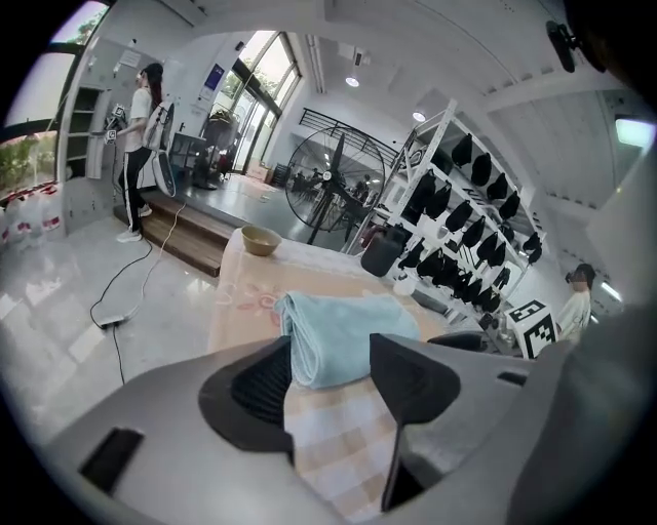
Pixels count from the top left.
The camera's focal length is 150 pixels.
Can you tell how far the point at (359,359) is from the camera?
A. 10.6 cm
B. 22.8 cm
B.
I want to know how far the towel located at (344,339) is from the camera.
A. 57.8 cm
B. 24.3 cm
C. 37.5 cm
B.
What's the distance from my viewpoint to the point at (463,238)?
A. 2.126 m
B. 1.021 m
B.
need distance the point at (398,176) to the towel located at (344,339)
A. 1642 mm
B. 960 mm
A.
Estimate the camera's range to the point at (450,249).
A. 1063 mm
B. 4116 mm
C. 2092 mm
A.
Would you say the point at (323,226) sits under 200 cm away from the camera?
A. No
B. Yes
B.
